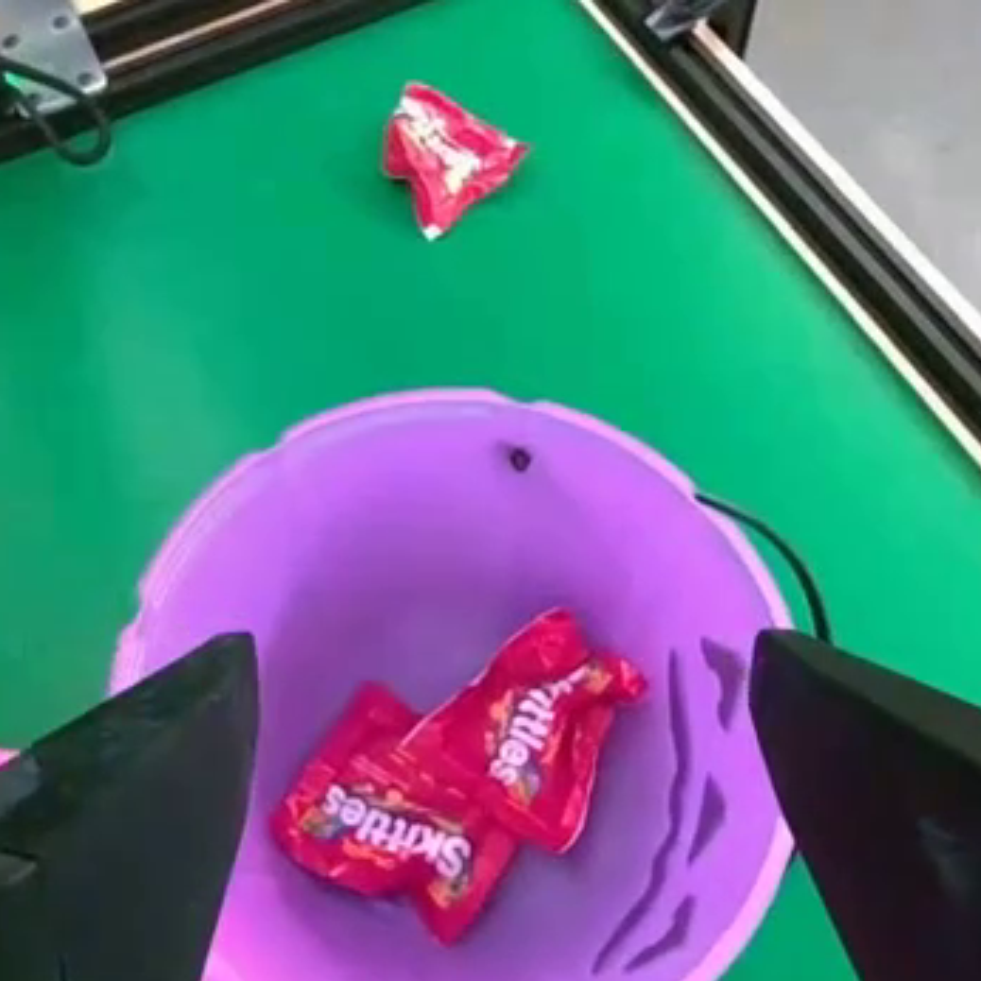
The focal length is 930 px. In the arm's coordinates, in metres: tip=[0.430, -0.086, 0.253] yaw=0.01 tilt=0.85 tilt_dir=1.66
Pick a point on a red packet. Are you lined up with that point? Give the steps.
Red packet: at (452, 154)
Where the gripper would land if lowered vertically: (520, 888)
Error right in the picture ≈ -0.022 m
Error up in the picture ≈ 0.345 m
Picture right, in the arm's axes = (cos(yaw), sin(yaw)) = (cos(0.01), sin(0.01)) = (1.000, 0.010)
Picture up, in the arm's axes = (-sin(yaw), cos(yaw)) = (-0.010, 1.000)
Move = error right × picture right + error up × picture up = -0.022 × (1.000, 0.010) + 0.345 × (-0.010, 1.000) = (-0.025, 0.345) m
New position = tip + move = (0.430, -0.086) + (-0.025, 0.345) = (0.405, 0.259) m
Length of the move = √((-0.025)² + 0.345²) = 0.346 m
Lined up (within 0.02 m)? 0.346 ≥ 0.02, so no
